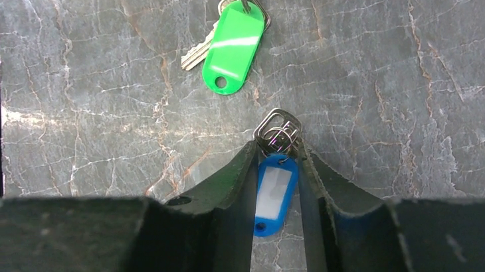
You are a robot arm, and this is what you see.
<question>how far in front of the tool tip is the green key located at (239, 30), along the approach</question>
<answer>Approximately 4.2 cm.</answer>
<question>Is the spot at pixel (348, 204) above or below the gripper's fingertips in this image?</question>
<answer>Below.</answer>
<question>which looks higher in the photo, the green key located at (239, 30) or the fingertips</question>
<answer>The green key located at (239, 30).</answer>
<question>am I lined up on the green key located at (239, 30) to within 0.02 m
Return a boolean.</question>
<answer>false</answer>
